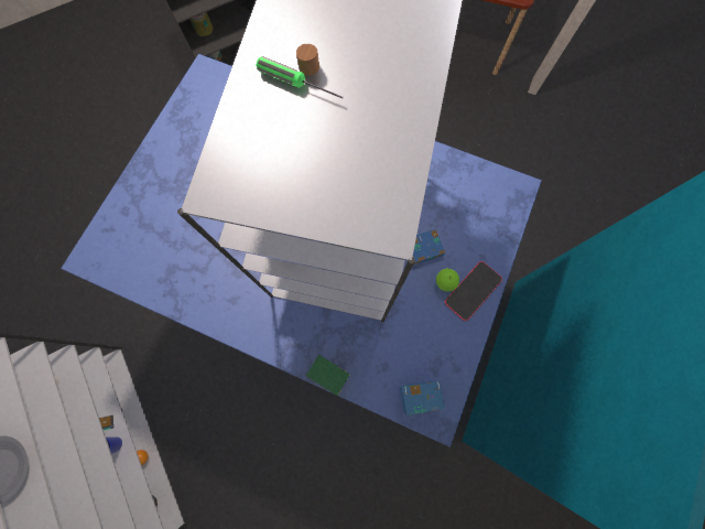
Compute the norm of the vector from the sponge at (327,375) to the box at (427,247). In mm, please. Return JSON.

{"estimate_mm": 427}

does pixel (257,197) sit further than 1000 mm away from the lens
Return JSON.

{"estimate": false}

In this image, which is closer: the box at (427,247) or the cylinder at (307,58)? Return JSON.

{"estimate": "cylinder"}

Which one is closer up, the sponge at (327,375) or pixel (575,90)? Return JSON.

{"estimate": "sponge at (327,375)"}

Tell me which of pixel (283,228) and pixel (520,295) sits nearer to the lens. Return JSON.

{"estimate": "pixel (283,228)"}

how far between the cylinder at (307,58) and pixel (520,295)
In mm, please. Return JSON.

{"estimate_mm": 1593}

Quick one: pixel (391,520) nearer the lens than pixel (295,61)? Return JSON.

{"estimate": false}

